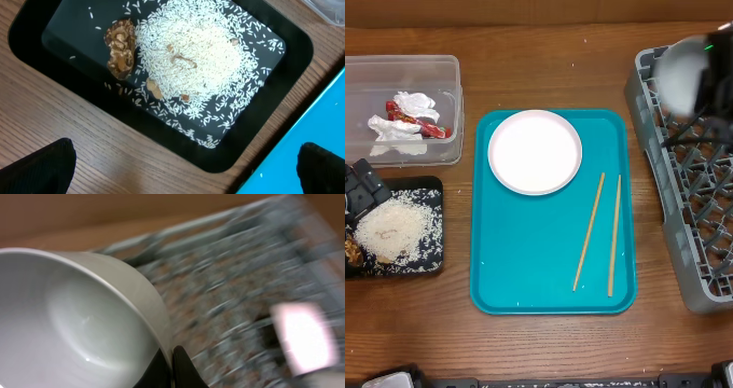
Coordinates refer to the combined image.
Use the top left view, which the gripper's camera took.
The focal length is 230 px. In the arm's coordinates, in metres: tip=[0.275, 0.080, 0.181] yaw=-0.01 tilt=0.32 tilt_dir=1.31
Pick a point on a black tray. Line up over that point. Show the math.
Black tray: at (64, 32)
Where the gripper would land: (174, 74)
Offset right in the picture ≈ -0.121 m
Offset up in the picture ≈ 0.048 m
Picture right, in the arm's axes = (cos(yaw), sin(yaw)) = (cos(-0.01), sin(-0.01)) = (1.000, -0.010)
Picture up, in the arm's axes = (-sin(yaw), cos(yaw)) = (0.010, 1.000)
Move = offset right × picture right + offset up × picture up = -0.121 × (1.000, -0.010) + 0.048 × (0.010, 1.000) = (-0.121, 0.049) m
Target = tip + move = (0.275, 0.080) + (-0.121, 0.049) = (0.154, 0.129) m
Distance to move = √((-0.121)² + 0.049²) = 0.131 m
Lined up before the move (within 0.02 m)? 0.131 ≥ 0.02, so no
